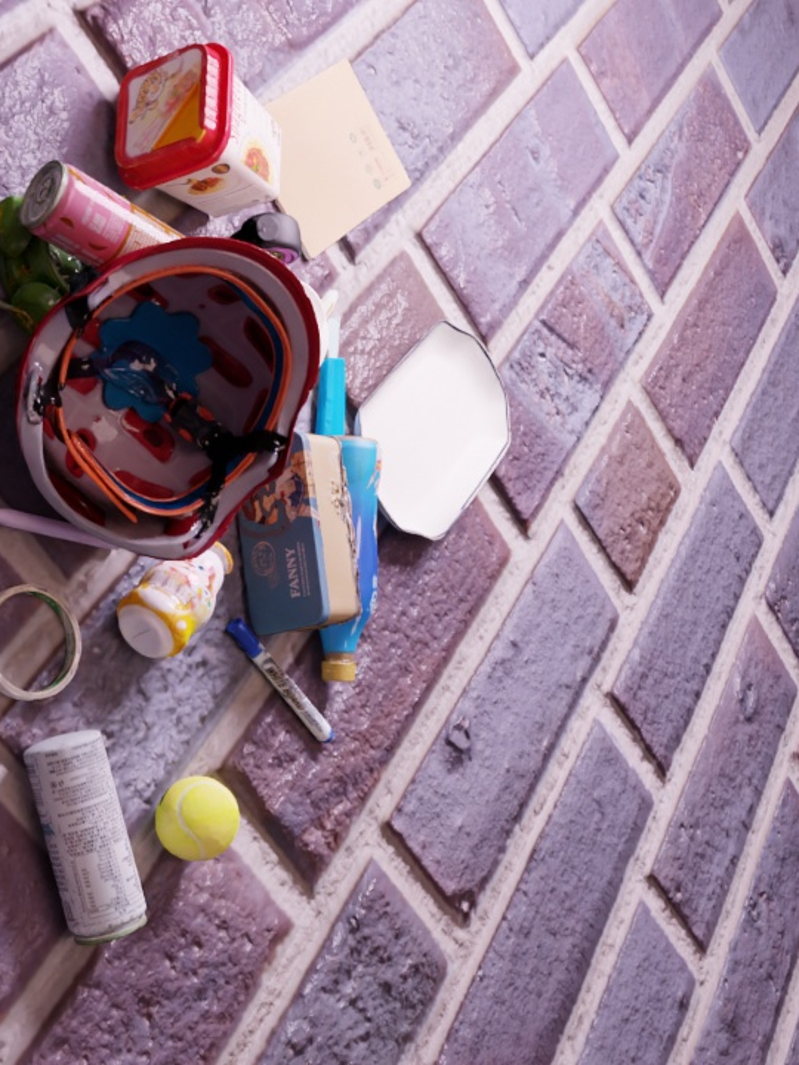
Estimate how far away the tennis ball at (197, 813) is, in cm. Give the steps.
Endpoints: (197, 774), (197, 861)
Real size ~ 6.7 cm
Size in the image = 861 - 774 = 87 px
Focal length ~ 1360 px
Distance from the camera = focal length * real size / size in the image = 1360 * 6.7 / 87 = 104.7 cm
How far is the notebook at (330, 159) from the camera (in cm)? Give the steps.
Endpoints: (292, 88), (361, 223)
Real size ~ 15.2 cm
Size in the image = sqrt((361 - 292)**2 + (223 - 88)**2) = 152 px
Distance from the camera = focal length * real size / size in the image = 1360 * 15.2 / 152 = 136.0 cm
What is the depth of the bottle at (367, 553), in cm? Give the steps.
Endpoints: (367, 439), (340, 683)
Real size ~ 22.1 cm
Size in the image = sqrt((367 - 340)**2 + (683 - 439)**2) = 245 px
Distance from the camera = focal length * real size / size in the image = 1360 * 22.1 / 245 = 122.7 cm
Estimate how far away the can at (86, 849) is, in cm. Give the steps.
Endpoints: (61, 734), (114, 939)
Real size ~ 15.4 cm
Size in the image = sqrt((114 - 61)**2 + (939 - 734)**2) = 212 px
Distance from the camera = focal length * real size / size in the image = 1360 * 15.4 / 212 = 98.8 cm
